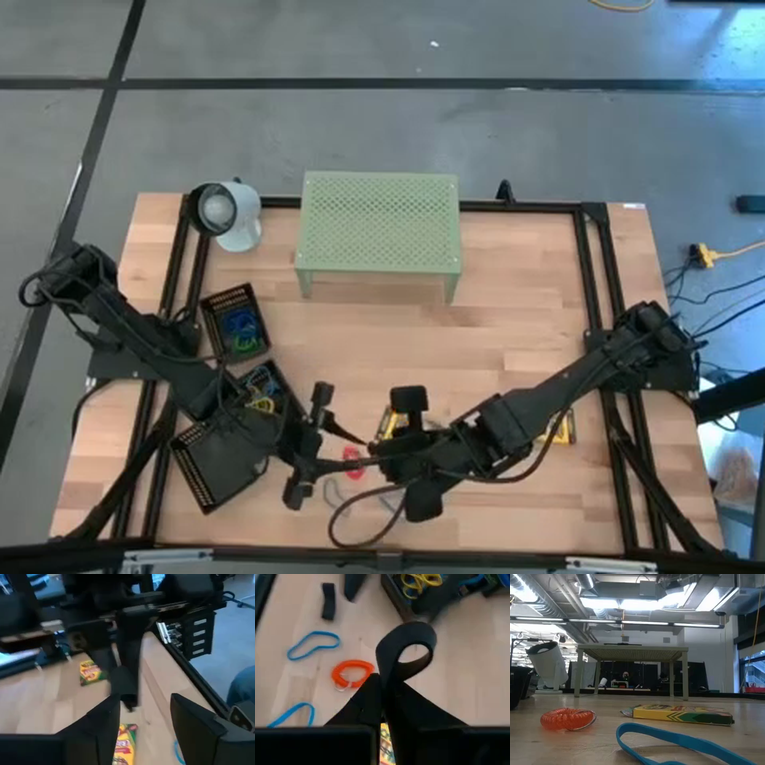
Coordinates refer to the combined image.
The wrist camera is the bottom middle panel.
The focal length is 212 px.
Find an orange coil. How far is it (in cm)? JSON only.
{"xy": [353, 673], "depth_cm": 29.6}
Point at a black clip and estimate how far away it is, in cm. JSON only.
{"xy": [327, 599], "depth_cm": 31.9}
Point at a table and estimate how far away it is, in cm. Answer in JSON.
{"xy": [495, 674], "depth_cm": 33.7}
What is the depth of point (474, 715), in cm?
30.7
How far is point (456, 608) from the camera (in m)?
0.37
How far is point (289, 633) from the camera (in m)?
0.30
